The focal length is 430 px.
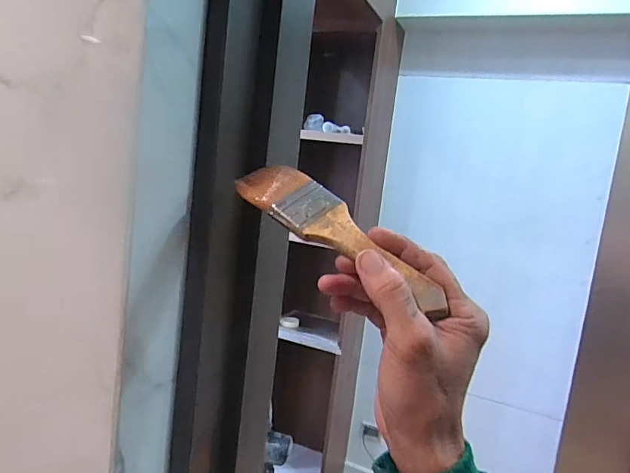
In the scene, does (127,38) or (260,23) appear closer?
(127,38)

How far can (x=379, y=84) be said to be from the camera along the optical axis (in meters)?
2.016

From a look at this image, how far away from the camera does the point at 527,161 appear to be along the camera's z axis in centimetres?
214.6

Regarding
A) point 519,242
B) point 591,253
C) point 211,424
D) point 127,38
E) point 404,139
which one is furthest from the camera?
point 404,139

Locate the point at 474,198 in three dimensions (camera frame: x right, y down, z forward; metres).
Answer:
(0.909, -0.214, 2.409)

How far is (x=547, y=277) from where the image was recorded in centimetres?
214.0

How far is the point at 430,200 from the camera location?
8.473 ft

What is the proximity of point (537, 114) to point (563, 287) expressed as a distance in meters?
0.869

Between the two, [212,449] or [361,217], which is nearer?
[212,449]

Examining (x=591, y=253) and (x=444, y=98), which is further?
(x=444, y=98)

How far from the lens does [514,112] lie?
214.8 centimetres

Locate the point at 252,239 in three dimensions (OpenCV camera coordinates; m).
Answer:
(-0.052, 0.003, 0.371)

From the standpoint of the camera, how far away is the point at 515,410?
2.399 meters

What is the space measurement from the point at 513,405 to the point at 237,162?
101.14 inches

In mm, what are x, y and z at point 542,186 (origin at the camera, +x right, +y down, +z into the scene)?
(1149, -255, 2111)

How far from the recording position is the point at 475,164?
7.709 feet

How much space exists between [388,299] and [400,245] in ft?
0.155

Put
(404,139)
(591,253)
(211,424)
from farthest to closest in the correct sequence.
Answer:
(404,139)
(591,253)
(211,424)

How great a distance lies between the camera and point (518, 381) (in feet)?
7.853

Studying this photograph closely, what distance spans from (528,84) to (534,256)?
862 mm

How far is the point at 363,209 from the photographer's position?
2.084 m

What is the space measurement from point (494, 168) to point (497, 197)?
0.159m

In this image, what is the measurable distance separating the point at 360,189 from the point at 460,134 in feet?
2.463
